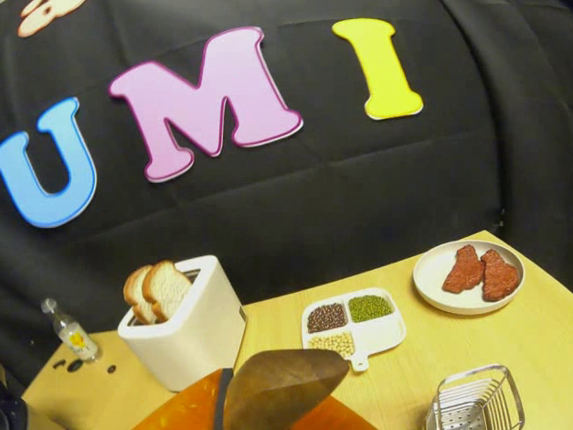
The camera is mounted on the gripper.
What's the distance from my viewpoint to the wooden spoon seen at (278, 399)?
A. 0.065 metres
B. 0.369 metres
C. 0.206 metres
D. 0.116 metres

A

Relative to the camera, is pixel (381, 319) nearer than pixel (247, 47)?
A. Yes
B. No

A

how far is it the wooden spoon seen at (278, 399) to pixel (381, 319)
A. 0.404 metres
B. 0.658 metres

A

